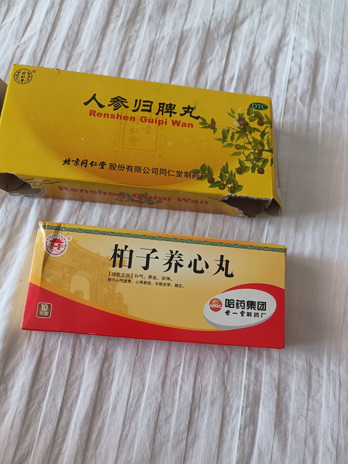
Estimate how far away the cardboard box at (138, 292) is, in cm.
23.4
